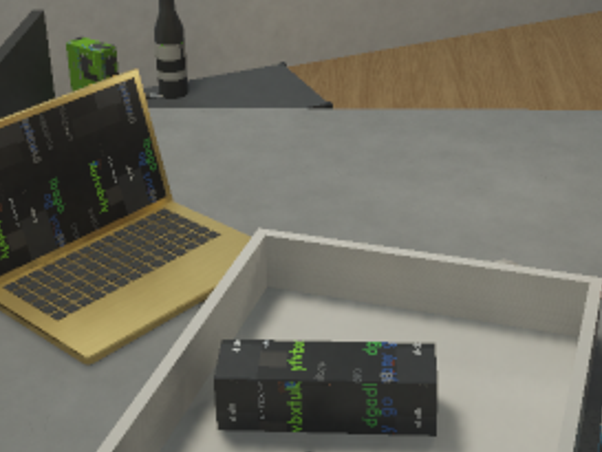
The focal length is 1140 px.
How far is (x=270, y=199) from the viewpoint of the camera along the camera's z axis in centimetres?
159.7

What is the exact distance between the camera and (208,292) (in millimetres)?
1373

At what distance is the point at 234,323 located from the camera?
4.250 feet

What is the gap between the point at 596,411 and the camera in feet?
3.872

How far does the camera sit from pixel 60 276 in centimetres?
140.5

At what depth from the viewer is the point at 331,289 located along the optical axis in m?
1.364

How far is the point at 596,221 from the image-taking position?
152.1 cm

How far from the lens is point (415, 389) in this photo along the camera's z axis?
3.671 feet
